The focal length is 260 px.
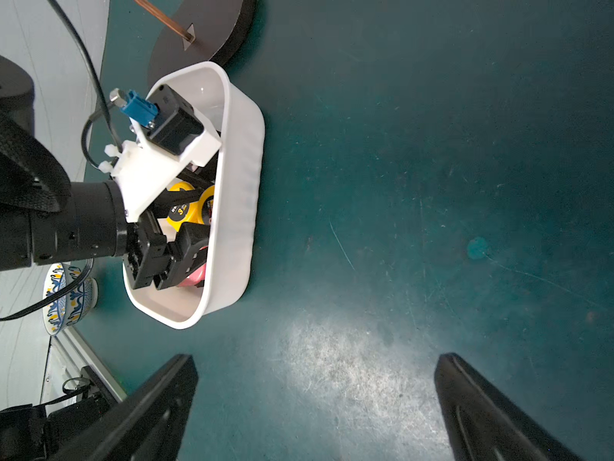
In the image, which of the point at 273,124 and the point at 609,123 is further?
the point at 273,124

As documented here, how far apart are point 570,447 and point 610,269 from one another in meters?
0.100

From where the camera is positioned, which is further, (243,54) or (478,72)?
(243,54)

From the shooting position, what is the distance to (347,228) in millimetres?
236

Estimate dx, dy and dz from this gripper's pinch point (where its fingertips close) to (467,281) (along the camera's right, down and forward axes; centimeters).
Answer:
(11.4, -1.5, 8.9)

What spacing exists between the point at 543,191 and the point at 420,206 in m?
0.075

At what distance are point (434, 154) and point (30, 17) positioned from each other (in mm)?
754

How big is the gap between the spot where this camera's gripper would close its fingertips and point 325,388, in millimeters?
164

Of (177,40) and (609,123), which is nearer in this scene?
(609,123)

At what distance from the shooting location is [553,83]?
0.167 metres

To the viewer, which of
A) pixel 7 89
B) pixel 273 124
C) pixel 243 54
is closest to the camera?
pixel 7 89

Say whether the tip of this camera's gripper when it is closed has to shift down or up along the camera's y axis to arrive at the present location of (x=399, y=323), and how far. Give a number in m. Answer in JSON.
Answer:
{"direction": "down", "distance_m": 0.020}

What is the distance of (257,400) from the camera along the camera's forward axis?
27.6 cm

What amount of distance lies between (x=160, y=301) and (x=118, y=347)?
0.802 feet

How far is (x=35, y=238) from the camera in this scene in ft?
0.577

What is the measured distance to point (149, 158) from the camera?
0.630 feet

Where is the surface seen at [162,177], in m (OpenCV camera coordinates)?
(-0.111, -0.038, 0.198)

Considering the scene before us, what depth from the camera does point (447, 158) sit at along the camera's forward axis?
0.647ft

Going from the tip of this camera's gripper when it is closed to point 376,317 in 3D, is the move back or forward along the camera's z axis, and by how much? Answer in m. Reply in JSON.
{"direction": "forward", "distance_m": 0.121}

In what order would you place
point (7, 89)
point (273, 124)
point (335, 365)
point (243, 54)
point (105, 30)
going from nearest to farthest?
point (7, 89) → point (335, 365) → point (273, 124) → point (243, 54) → point (105, 30)

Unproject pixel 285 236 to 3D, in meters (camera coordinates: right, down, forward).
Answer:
(-0.022, 0.006, 0.272)

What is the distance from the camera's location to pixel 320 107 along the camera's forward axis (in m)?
0.261

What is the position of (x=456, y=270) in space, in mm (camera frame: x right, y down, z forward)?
(109, 27, 189)

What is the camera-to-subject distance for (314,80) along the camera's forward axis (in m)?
0.268

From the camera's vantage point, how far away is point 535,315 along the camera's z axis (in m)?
0.164

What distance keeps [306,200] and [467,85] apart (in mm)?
158

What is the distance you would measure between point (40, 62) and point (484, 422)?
803mm
